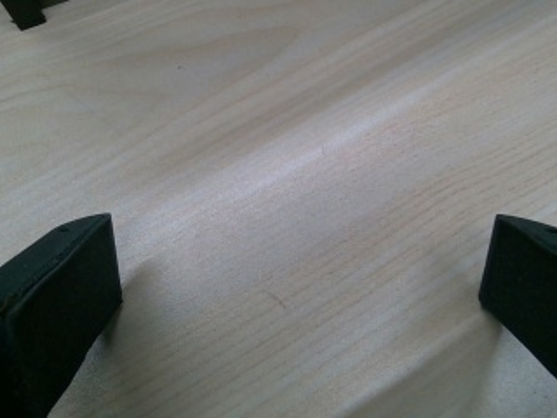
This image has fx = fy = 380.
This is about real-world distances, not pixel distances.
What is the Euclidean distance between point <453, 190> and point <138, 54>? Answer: About 156 mm.
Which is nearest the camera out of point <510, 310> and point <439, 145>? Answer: point <510, 310>
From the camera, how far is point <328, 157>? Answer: Around 156 mm.
